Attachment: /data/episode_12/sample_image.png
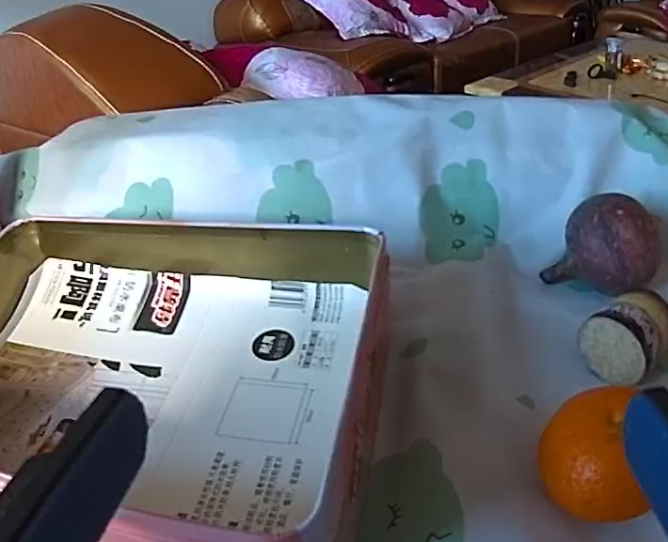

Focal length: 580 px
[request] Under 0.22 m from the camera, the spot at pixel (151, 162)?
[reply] no
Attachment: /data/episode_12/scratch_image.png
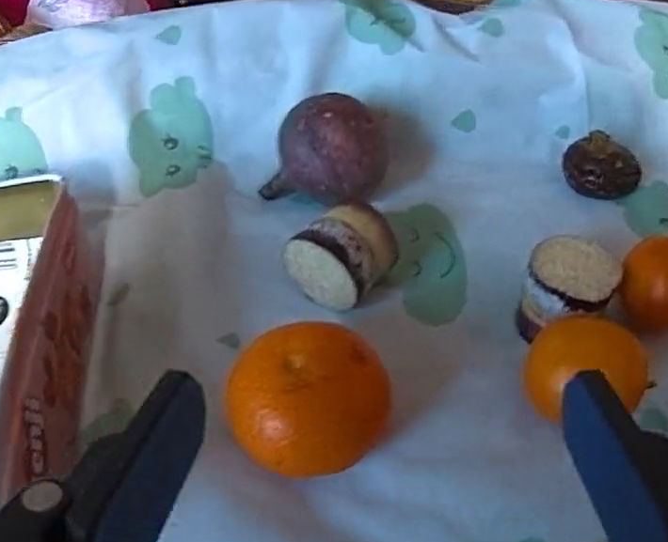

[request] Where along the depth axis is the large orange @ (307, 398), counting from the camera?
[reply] approximately 0.150 m
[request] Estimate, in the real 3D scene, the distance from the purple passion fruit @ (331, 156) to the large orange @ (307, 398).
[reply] approximately 0.113 m
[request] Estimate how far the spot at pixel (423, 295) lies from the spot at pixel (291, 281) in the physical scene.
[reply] approximately 0.052 m
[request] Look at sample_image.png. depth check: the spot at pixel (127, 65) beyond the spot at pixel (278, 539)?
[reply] yes
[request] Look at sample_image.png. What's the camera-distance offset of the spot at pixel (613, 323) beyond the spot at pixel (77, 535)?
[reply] approximately 0.119 m
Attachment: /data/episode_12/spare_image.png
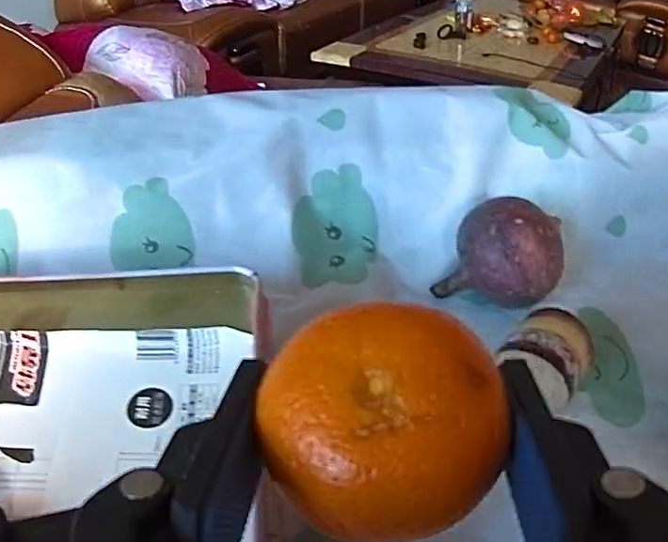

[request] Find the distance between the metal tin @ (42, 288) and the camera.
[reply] approximately 0.209 m
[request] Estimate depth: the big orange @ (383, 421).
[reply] approximately 0.089 m
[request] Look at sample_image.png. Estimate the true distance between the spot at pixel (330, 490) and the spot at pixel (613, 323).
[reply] approximately 0.127 m
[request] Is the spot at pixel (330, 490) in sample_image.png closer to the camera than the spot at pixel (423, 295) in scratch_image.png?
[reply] yes
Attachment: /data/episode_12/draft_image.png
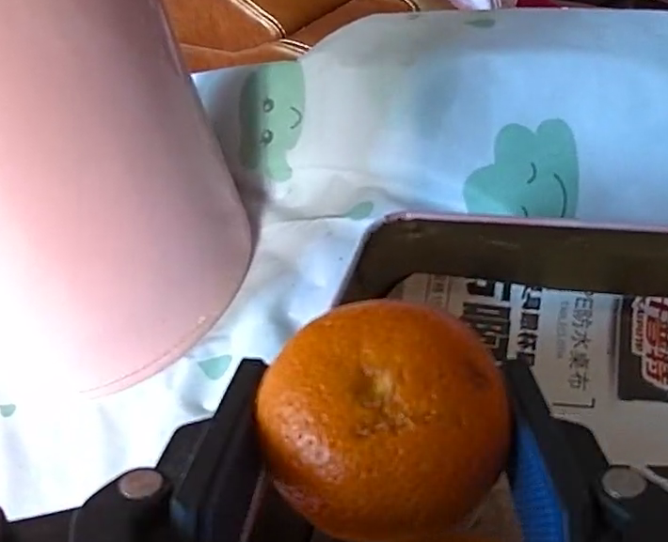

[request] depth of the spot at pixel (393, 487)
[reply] approximately 0.087 m
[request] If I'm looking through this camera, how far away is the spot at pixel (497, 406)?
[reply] approximately 0.094 m
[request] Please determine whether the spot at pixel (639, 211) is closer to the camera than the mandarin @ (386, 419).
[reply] no
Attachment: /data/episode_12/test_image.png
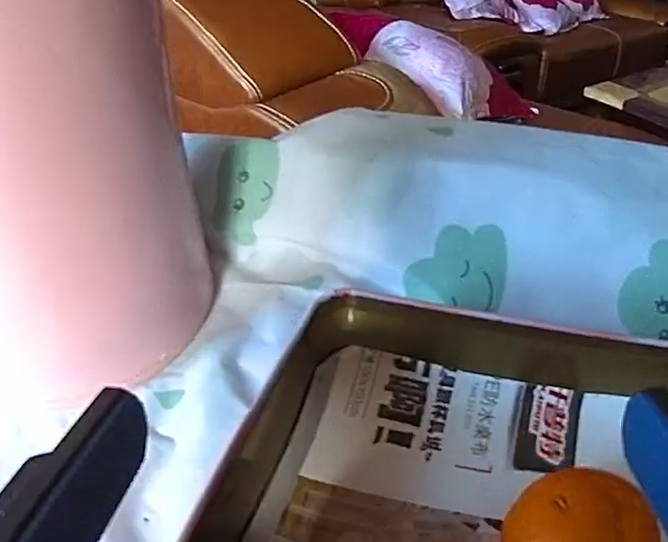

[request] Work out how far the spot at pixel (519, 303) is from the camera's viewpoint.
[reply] approximately 0.244 m
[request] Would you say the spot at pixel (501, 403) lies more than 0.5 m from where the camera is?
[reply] no
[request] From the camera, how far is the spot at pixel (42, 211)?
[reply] approximately 0.178 m
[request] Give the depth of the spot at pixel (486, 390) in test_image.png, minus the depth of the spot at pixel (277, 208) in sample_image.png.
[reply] -0.117 m
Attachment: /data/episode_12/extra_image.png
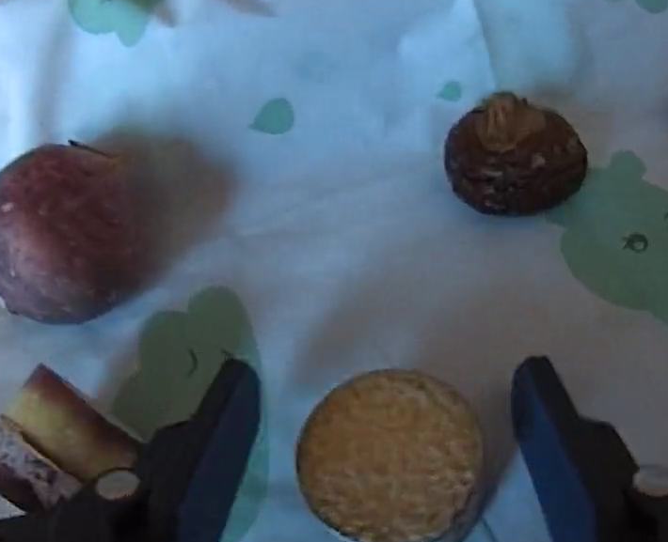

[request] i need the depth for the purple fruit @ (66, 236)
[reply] approximately 0.133 m
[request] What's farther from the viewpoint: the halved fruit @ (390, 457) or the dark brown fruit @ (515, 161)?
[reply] the dark brown fruit
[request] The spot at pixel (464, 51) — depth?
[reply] approximately 0.169 m
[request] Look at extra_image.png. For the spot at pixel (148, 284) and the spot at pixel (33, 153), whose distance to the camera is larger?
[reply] the spot at pixel (148, 284)
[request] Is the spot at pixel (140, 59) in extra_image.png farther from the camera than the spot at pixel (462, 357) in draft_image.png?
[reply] yes
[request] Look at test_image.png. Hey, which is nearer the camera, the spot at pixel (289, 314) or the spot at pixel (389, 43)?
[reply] the spot at pixel (289, 314)
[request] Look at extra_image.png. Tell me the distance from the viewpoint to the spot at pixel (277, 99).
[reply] approximately 0.169 m
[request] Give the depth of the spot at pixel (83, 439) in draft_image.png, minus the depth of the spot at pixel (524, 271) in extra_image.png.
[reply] 0.040 m
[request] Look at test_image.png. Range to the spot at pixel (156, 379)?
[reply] approximately 0.228 m
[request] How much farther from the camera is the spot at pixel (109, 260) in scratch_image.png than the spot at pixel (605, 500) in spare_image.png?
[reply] 0.162 m
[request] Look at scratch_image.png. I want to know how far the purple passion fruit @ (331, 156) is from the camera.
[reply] approximately 0.230 m
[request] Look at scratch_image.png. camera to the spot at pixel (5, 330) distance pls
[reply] approximately 0.210 m
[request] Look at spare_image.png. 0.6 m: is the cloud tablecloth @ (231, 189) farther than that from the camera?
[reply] no
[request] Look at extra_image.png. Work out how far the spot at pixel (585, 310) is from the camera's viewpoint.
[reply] approximately 0.131 m
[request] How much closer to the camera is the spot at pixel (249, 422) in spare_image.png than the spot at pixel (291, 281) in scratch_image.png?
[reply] 0.131 m
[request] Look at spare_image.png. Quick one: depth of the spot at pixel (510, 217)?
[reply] approximately 0.233 m
